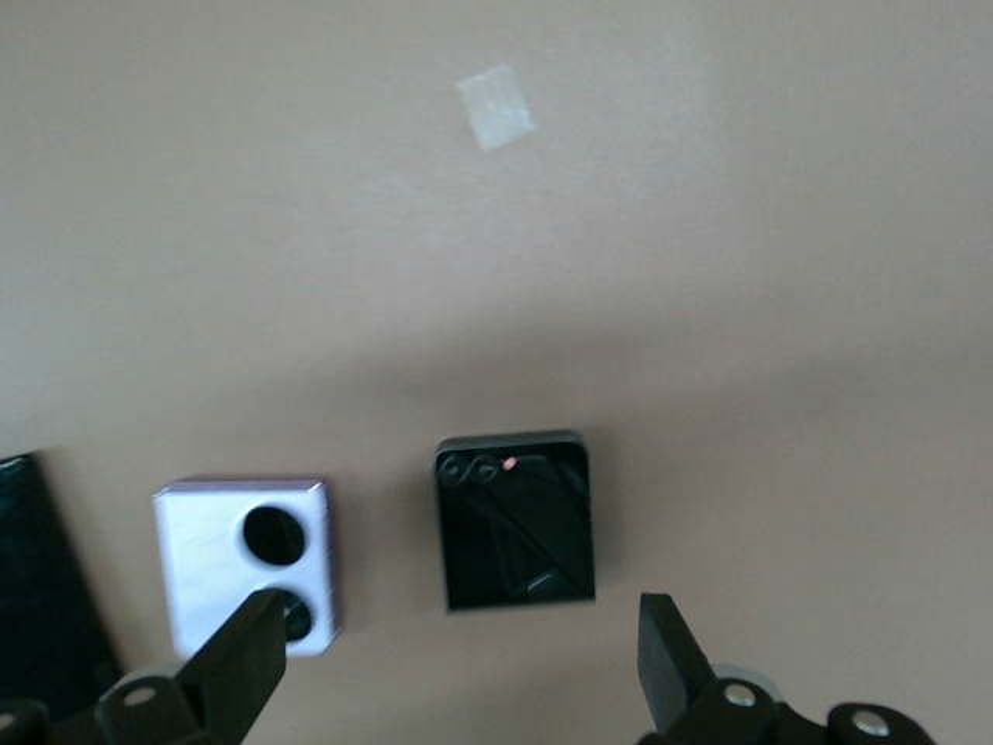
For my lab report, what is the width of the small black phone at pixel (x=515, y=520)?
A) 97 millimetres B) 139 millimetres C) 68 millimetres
C)
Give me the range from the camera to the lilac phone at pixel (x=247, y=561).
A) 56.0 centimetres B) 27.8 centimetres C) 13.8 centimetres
B)
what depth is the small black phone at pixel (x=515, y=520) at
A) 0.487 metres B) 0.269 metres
B)
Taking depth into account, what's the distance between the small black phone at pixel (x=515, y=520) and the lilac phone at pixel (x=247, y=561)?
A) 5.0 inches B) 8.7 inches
A)
